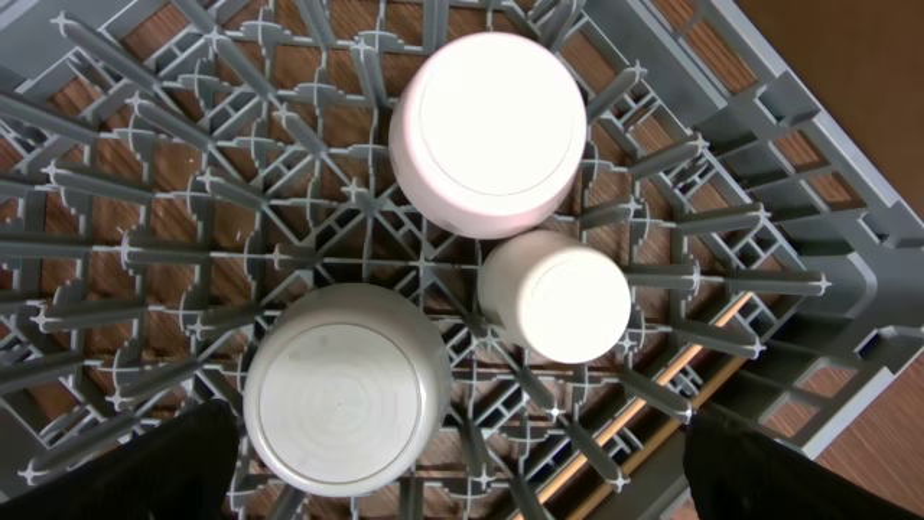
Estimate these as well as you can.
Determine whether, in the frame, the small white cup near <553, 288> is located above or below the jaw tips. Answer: Above
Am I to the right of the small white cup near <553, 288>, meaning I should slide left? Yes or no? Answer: No
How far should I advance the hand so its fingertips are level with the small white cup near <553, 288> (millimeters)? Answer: ~124 mm
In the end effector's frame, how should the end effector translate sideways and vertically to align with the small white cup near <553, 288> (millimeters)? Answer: Right: 43 mm, then down: 38 mm
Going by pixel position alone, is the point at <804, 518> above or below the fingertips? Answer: Below
